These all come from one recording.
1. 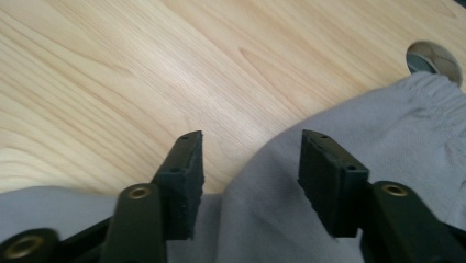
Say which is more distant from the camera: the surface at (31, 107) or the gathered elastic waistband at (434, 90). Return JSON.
{"estimate": "gathered elastic waistband at (434, 90)"}
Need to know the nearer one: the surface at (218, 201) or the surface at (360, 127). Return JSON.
{"estimate": "surface at (218, 201)"}
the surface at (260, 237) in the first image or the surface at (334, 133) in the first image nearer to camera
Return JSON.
{"estimate": "surface at (260, 237) in the first image"}
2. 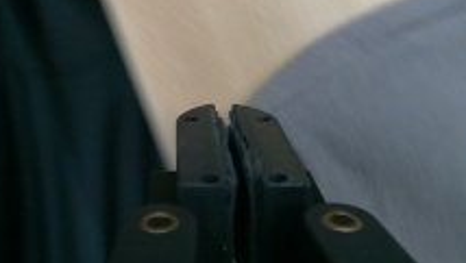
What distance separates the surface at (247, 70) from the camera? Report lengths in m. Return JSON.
{"estimate_m": 0.159}
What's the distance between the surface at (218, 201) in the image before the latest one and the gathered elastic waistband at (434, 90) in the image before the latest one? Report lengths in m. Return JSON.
{"estimate_m": 0.186}
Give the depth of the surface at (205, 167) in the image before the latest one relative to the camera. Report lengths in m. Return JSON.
{"estimate_m": 0.141}
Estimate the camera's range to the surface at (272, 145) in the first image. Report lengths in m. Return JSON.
{"estimate_m": 0.144}
